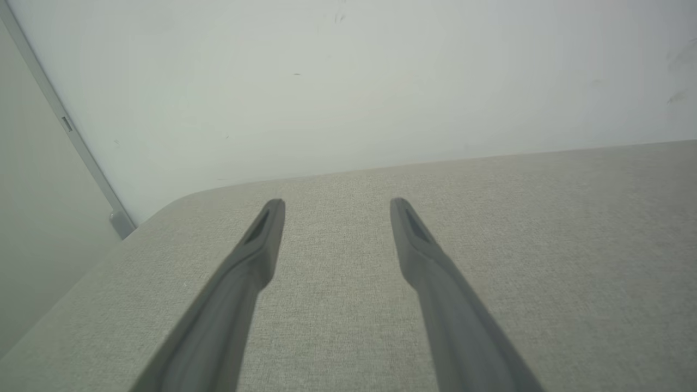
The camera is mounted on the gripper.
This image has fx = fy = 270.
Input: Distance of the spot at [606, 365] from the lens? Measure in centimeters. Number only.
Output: 16.5
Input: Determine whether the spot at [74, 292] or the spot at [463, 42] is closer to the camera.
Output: spot at [74, 292]
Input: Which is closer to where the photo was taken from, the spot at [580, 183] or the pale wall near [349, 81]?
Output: spot at [580, 183]
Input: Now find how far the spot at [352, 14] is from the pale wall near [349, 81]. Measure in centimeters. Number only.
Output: 12.6
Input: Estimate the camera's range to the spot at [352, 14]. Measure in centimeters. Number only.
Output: 51.9
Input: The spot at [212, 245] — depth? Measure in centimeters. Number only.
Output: 33.8
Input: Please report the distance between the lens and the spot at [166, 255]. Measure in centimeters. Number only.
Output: 33.7
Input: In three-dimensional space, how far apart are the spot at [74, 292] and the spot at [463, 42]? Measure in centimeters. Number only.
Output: 75.3
